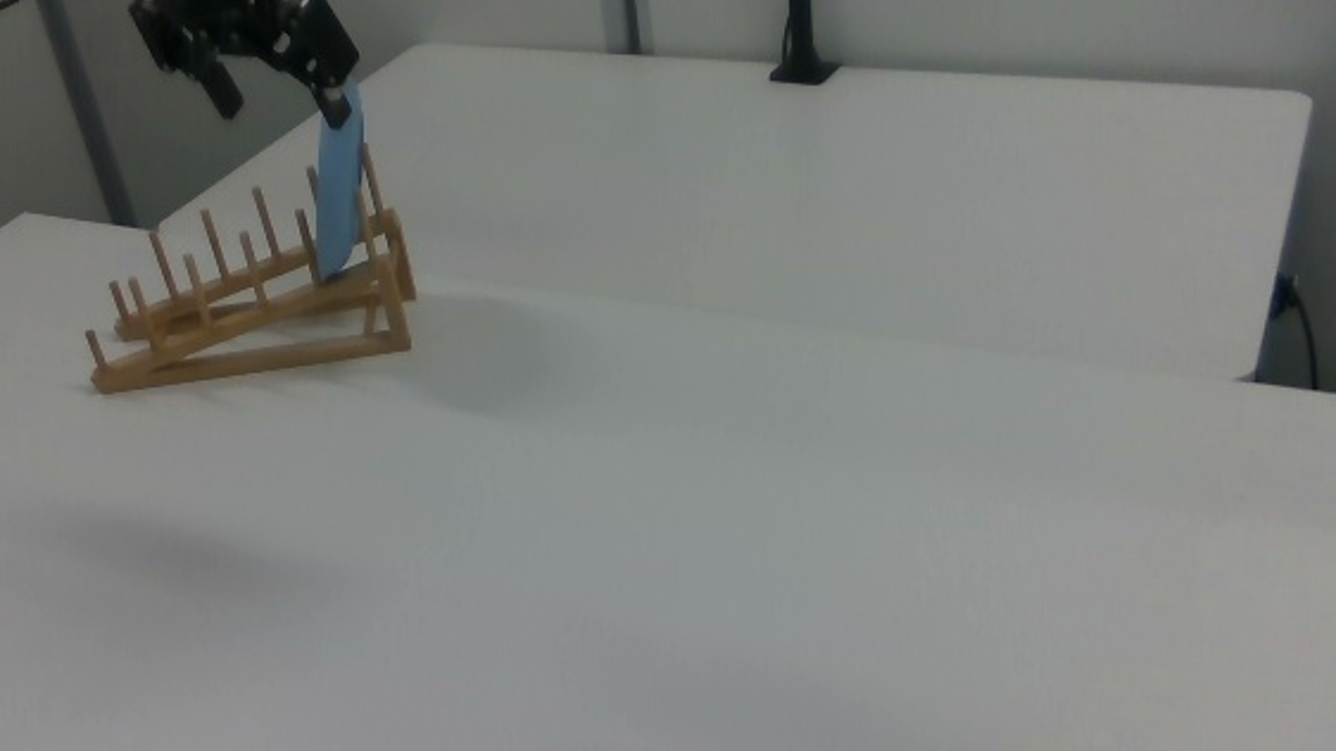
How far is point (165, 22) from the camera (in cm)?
97.1
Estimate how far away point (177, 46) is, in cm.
100.7
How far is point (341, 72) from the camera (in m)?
0.945
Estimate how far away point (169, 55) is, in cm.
99.0
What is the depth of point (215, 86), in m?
1.011
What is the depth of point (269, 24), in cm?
92.8
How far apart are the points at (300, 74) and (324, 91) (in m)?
0.021
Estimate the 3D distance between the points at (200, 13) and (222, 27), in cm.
4.2
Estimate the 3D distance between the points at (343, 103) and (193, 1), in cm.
12.5
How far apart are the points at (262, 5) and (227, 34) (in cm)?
3.4
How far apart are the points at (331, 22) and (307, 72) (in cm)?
3.9
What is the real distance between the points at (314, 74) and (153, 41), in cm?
12.2
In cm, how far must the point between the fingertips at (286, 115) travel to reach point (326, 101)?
5.6
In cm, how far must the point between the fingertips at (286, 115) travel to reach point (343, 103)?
5.9
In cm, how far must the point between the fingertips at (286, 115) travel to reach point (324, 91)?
6.0
